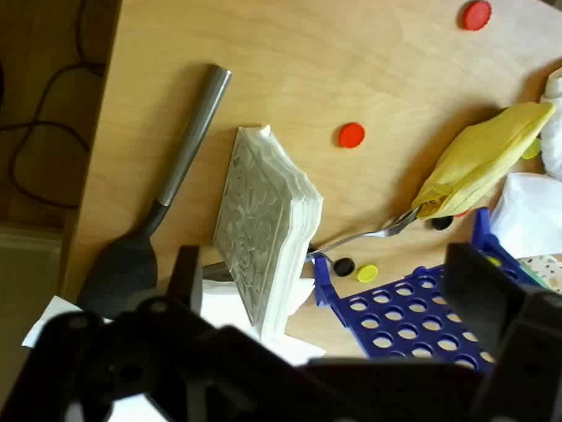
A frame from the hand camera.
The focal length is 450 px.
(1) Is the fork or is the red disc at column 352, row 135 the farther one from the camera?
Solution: The fork
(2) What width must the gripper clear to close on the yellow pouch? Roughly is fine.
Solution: 8 centimetres
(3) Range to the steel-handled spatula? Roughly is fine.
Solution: 50 centimetres
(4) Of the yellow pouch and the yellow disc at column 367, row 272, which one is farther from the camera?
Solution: The yellow disc
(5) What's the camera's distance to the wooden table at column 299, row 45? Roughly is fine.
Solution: 47 centimetres
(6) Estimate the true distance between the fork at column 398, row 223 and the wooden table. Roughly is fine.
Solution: 30 centimetres
